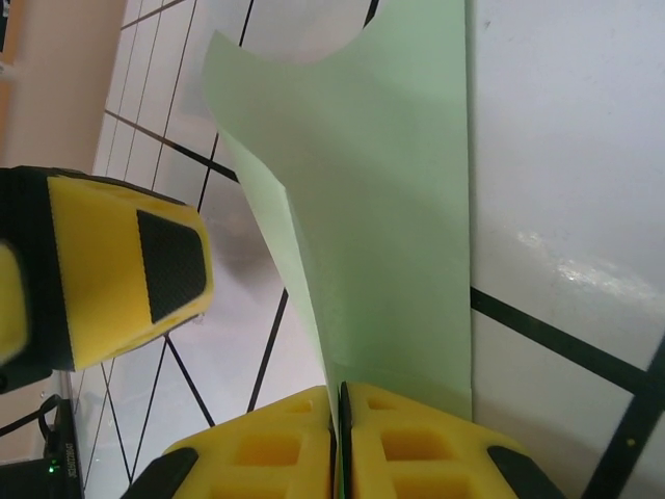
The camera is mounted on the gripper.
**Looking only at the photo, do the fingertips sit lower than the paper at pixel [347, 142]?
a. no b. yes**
b

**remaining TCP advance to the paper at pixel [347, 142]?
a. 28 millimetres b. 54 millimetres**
b

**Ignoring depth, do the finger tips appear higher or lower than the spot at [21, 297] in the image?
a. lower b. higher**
a

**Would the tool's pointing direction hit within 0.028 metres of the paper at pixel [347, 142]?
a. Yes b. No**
b

